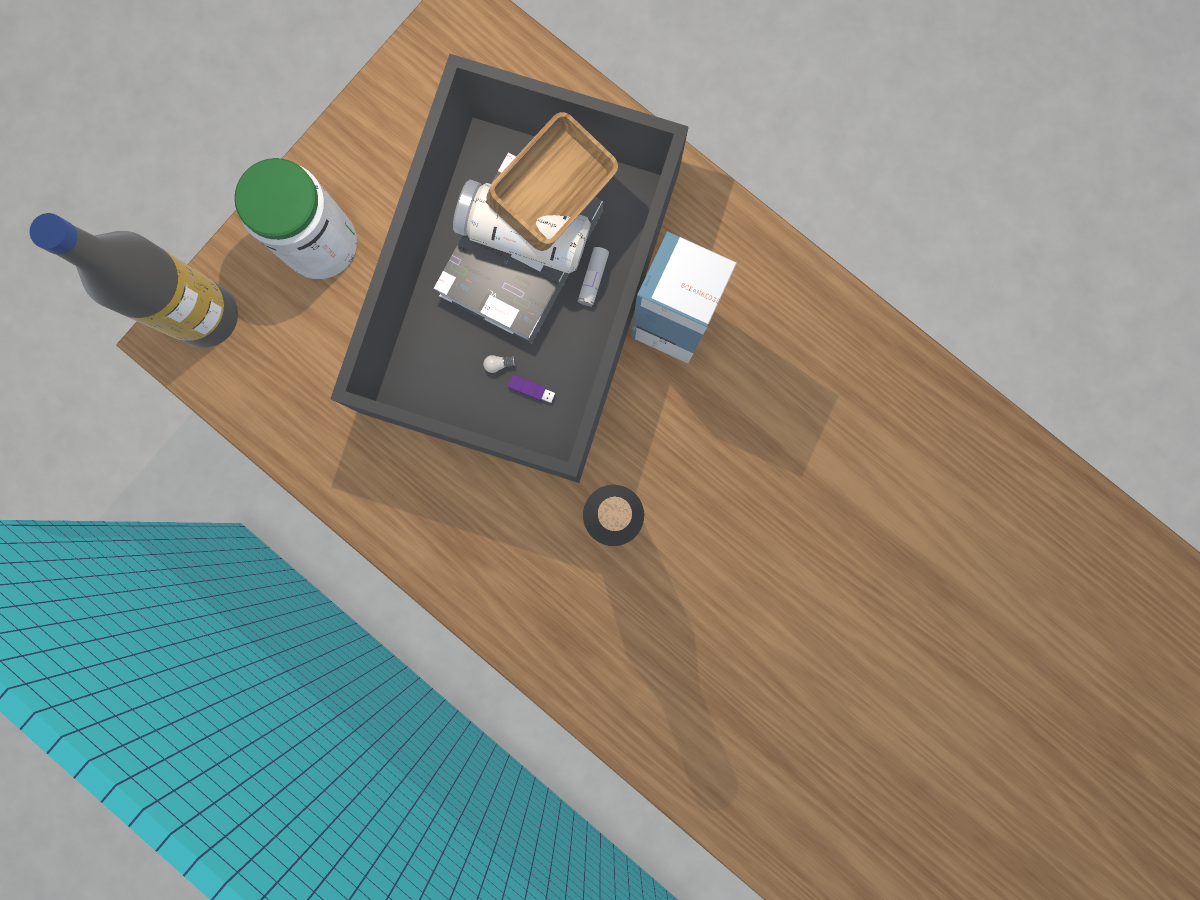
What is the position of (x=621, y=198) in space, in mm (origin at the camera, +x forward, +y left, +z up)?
(1066, -25, 290)

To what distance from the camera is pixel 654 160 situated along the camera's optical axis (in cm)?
103.2

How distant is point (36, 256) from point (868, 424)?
176.8cm

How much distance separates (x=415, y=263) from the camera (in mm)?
1031

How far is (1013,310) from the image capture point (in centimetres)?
191.5

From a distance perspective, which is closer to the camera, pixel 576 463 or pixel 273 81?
pixel 576 463

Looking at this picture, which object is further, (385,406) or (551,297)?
(551,297)

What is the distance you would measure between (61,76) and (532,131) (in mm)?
1464

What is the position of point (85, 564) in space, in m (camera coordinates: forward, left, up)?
(1.193, 0.665, -0.148)

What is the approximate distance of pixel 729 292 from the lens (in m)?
1.059

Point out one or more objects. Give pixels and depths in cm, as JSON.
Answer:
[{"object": "USB stick", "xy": [530, 389], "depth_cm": 103.8}, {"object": "tray", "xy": [551, 179], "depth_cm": 96.9}]

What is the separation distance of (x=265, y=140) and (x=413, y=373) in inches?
46.25

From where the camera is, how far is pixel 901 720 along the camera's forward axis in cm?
101.8

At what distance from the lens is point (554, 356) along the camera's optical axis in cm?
105.0

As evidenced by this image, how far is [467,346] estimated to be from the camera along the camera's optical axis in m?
1.051

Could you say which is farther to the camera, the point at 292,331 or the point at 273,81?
the point at 273,81

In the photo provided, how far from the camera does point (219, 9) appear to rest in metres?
1.976

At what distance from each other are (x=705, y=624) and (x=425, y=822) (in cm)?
53.3
